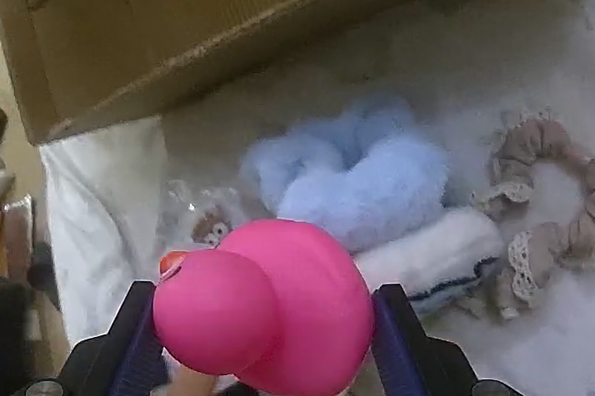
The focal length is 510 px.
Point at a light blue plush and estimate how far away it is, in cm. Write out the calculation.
Pixel: (363, 174)
Opposite edges: (271, 211), (436, 144)
Apparent span = sqrt((436 - 271)^2 + (211 - 144)^2) = 178 px
Actual span ≈ 6.0 cm
Depth = focal length * actual span / apparent span = 510 * 6.0 / 178 = 17.2 cm
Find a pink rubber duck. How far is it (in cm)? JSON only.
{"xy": [271, 309], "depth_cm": 10.6}
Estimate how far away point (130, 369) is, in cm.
8.7
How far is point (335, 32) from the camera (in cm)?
23.9
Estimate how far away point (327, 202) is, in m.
0.162
